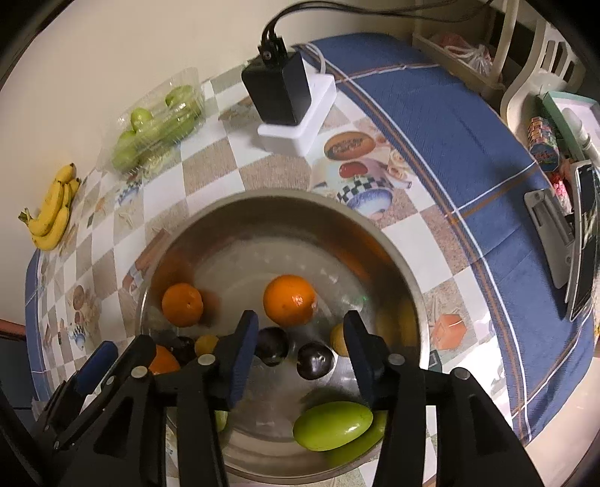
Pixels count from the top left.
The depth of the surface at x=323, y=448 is 117 millimeters.
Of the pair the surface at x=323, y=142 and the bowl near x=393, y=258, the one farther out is the surface at x=323, y=142.
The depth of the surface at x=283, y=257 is 187 millimeters.
